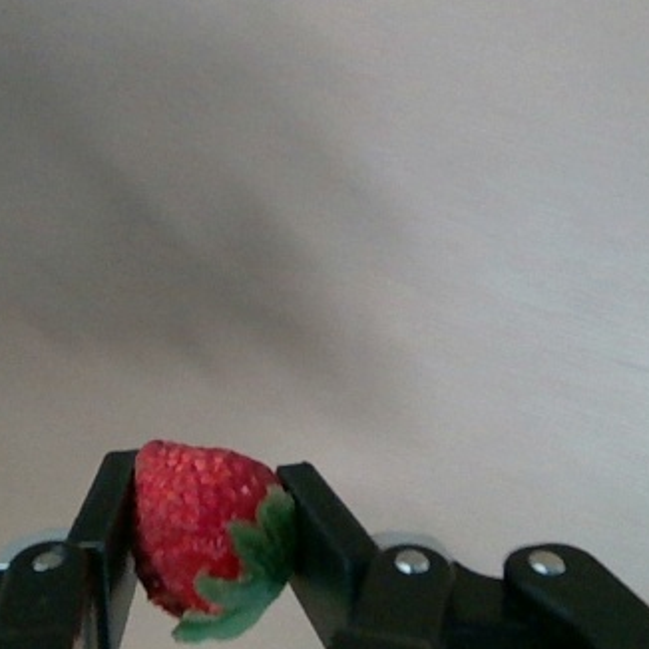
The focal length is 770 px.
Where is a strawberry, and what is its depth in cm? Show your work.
Pixel: (212, 506)
Endpoints: (136, 540), (293, 540)
Apparent size = 293 - 136 = 157 px
Actual size ~ 2.6 cm
Depth = focal length * actual size / apparent size = 770 * 2.6 / 157 = 12.8 cm
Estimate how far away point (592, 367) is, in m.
0.206
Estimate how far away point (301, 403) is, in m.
0.215
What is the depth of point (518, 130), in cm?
20.5
